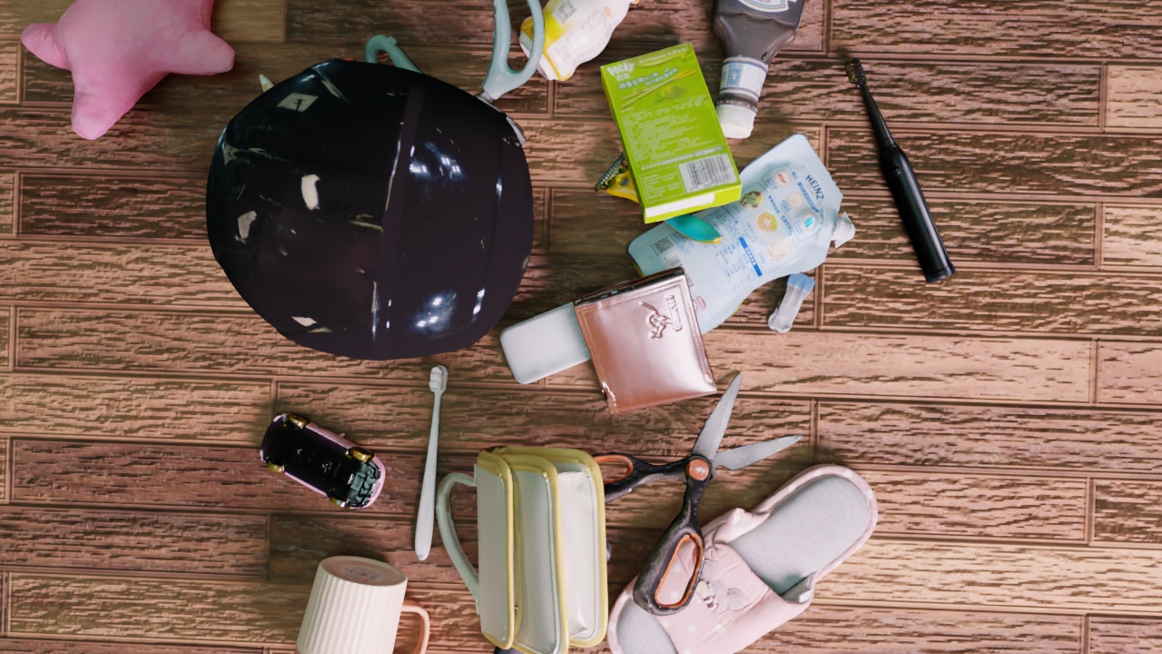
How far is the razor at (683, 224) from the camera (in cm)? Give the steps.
Edges: (616, 158), (717, 243)
Physical span across the view ~ 11.6 cm
Apparent span = sqrt((717 - 616)**2 + (243 - 158)**2) = 132 px
Focal length ~ 830 px
Depth = focal length * physical span / apparent span = 830 * 11.6 / 132 = 72.9 cm
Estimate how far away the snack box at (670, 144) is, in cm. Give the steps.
Edges: (648, 52), (698, 211)
Physical span across the view ~ 14.5 cm
Apparent span = sqrt((698 - 648)**2 + (211 - 52)**2) = 167 px
Depth = focal length * physical span / apparent span = 830 * 14.5 / 167 = 72.1 cm
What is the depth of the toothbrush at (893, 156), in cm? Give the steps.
Edges: (849, 59), (943, 279)
Physical span across the view ~ 21.4 cm
Apparent span = sqrt((943 - 849)**2 + (279 - 59)**2) = 239 px
Depth = focal length * physical span / apparent span = 830 * 21.4 / 239 = 74.3 cm
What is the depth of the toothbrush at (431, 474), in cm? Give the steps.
Edges: (440, 364), (421, 560)
Physical span across the view ~ 18.0 cm
Apparent span = sqrt((440 - 421)**2 + (560 - 364)**2) = 197 px
Depth = focal length * physical span / apparent span = 830 * 18.0 / 197 = 75.8 cm
